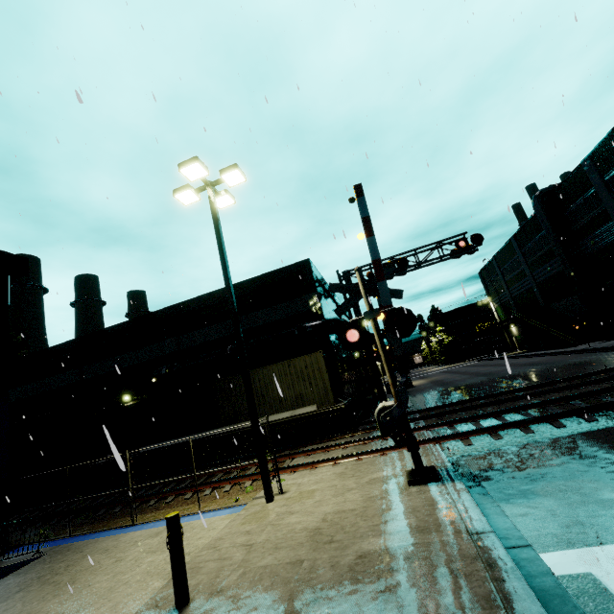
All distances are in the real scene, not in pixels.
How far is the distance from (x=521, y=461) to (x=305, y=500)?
5141 mm

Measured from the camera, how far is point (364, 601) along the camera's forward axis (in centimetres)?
364

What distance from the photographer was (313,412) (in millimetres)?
14484

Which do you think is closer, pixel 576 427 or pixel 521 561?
pixel 521 561

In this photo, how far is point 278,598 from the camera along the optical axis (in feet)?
13.4

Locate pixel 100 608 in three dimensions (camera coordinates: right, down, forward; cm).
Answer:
(-346, 505, 514)

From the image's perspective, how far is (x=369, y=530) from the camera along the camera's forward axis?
17.2 feet

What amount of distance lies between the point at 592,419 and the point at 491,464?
3.39 meters

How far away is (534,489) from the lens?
5730mm

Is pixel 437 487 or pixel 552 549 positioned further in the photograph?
pixel 437 487

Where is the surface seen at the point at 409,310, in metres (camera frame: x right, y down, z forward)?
(2.47, 0.08, 7.43)

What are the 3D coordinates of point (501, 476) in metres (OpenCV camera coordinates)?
(4.21, 3.67, 6.65)

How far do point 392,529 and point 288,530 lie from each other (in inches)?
84.9

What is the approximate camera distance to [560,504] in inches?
199

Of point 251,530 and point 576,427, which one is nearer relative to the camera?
point 251,530

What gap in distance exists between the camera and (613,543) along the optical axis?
3.91 metres

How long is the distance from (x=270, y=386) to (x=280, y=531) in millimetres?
9551

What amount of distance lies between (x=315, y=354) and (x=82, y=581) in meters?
10.7

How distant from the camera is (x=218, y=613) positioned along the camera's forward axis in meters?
4.09

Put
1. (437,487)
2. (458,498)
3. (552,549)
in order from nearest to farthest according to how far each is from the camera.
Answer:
(552,549), (458,498), (437,487)

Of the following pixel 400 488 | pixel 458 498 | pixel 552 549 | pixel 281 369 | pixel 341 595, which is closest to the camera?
pixel 341 595

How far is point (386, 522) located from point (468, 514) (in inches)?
53.6

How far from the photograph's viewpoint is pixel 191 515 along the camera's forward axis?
884cm
